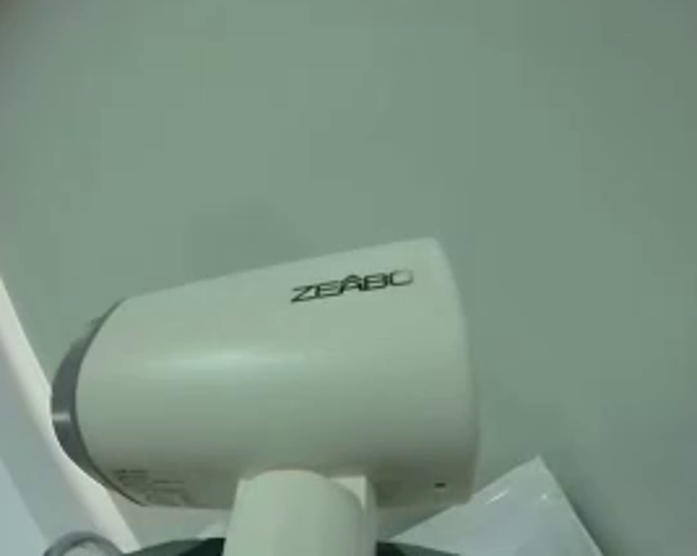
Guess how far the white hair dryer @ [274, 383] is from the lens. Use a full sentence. The depth of the white hair dryer @ [274, 383] is 8.2 centimeters.
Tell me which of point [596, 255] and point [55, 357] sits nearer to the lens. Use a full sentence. Checking point [596, 255] against point [55, 357], the one with less depth is point [596, 255].
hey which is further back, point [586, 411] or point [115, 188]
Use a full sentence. Depth comparison of point [586, 411] and point [115, 188]: the farther is point [115, 188].
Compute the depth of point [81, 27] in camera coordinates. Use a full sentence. As far as I can tell, point [81, 27] is 72.4 centimeters from the camera.
